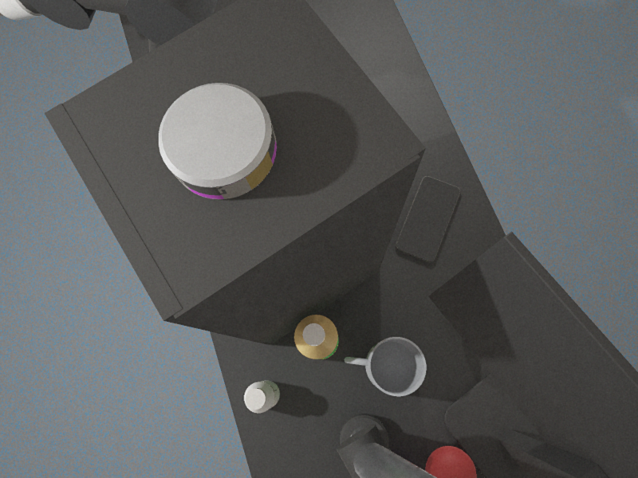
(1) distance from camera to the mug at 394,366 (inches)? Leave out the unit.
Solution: 31.5
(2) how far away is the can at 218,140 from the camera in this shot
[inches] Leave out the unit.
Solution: 13.6
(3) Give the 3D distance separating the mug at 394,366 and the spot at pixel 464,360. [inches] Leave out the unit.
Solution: 4.7
